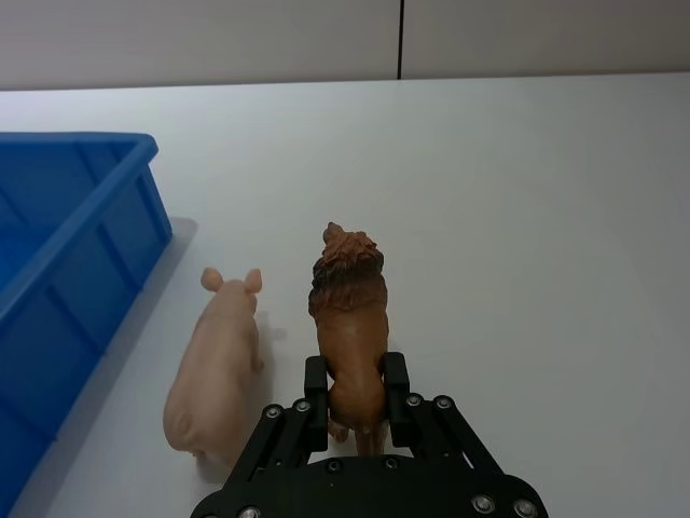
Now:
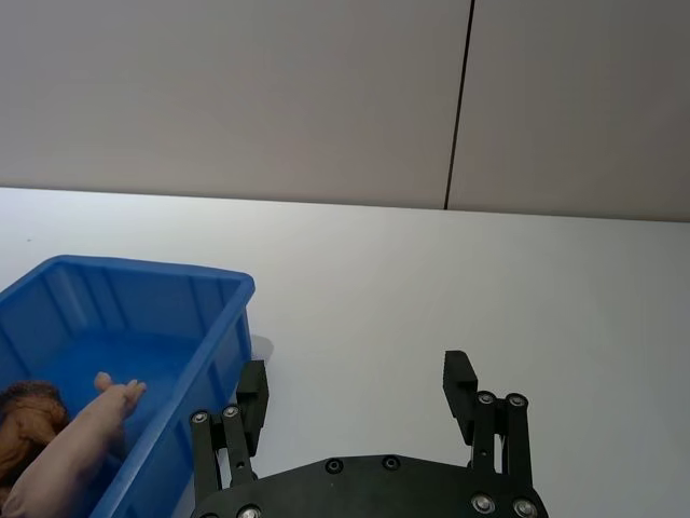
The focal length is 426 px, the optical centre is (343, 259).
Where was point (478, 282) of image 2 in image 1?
[431, 146]
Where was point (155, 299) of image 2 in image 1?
[46, 178]
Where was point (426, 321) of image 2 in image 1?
[372, 187]
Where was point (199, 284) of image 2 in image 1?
[92, 151]
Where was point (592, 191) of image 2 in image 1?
[558, 44]
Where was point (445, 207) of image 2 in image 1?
[398, 77]
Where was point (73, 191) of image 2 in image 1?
out of view
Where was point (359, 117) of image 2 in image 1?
out of view
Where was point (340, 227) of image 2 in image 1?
[278, 105]
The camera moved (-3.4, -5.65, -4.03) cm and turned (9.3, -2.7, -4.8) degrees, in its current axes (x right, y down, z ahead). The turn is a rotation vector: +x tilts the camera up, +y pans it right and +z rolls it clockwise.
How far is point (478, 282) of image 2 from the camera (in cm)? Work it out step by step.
Same point in image 1: (431, 146)
Lens distortion: small
With the camera's turn undone = (431, 146) rotated by (-9.3, 2.7, 4.8) degrees = (456, 225)
Parallax in y = 225 - 282 = -57 px
Pixels from centre = 225 - 259 = -34 px
Depth = (focal length * move down - pixels from centre * move ahead) / parallax = (426 * (-5.65) - (-34) * (-4.03)) / (-57) = (-2406.9 - 137.02) / (-57) = -2543.92 / (-57) = 44.6 cm
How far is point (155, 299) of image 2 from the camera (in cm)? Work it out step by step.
Same point in image 1: (46, 178)
Lens distortion: small
With the camera's turn undone = (46, 178) rotated by (-9.3, 2.7, 4.8) degrees = (85, 227)
Parallax in y = 227 - 299 = -72 px
Pixels from centre = 227 - 259 = -32 px
Depth = (focal length * move down - pixels from centre * move ahead) / parallax = (426 * (-5.65) - (-32) * (-4.03)) / (-72) = (-2406.9 - 128.96) / (-72) = -2535.86 / (-72) = 35.2 cm
